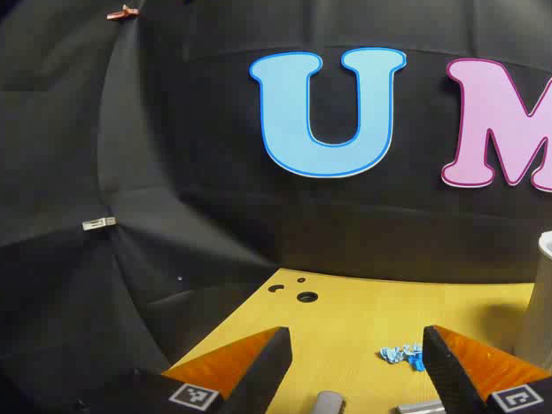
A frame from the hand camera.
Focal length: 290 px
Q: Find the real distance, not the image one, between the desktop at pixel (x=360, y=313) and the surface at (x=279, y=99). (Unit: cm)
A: ~56.0 cm
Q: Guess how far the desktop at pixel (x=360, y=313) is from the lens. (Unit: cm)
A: ~55.9 cm
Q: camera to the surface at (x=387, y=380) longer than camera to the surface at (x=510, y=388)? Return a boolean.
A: true
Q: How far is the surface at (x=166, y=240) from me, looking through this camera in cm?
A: ~78.4 cm
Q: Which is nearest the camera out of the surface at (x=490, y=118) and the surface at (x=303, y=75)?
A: the surface at (x=490, y=118)
